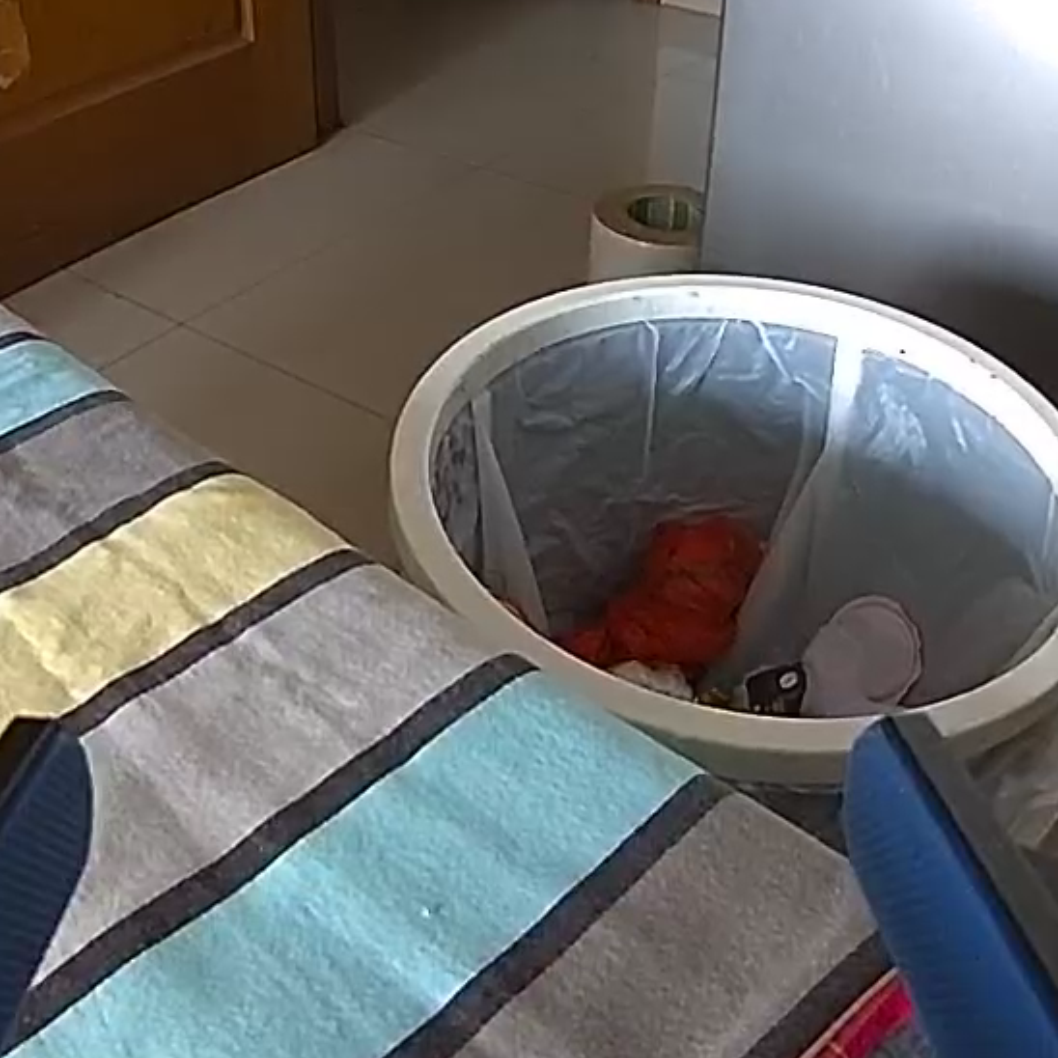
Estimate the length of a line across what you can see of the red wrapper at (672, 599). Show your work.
Real size ≈ 5.5 cm
Endpoints: (634, 566), (729, 648)
Size in pixels = √((729 - 634)² + (648 - 566)²) = 125 px
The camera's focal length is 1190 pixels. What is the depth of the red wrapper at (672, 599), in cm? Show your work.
Distance from the camera = focal length × real size / size in pixels = 1190 × 5.5 / 125 = 52.4 cm
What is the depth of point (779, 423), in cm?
48.4
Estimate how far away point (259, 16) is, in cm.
157.9
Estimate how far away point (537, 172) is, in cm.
174.0
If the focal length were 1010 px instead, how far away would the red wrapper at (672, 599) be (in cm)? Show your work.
Distance from the camera = focal length × real size / size in pixels = 1010 × 5.5 / 125 = 44.4 cm
